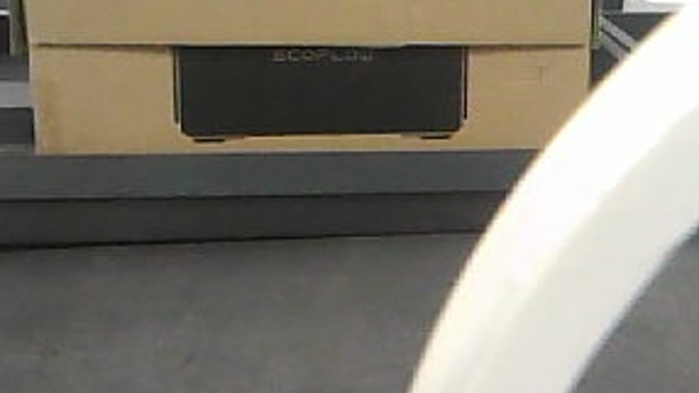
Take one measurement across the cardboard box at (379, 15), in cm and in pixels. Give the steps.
Actual size ≈ 44.2 cm
Edge pixels: (23, 15), (590, 15)
Apparent size = 590 − 23 = 567 px
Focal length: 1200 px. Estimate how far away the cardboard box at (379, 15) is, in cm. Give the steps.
Depth = focal length × actual size ÷ apparent size = 1200 × 44.2 ÷ 567 = 93.5 cm
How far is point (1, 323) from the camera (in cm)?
84.2
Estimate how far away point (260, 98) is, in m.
0.954
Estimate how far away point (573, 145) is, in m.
0.086
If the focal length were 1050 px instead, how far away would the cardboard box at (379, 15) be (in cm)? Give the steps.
Depth = focal length × actual size ÷ apparent size = 1050 × 44.2 ÷ 567 = 81.9 cm
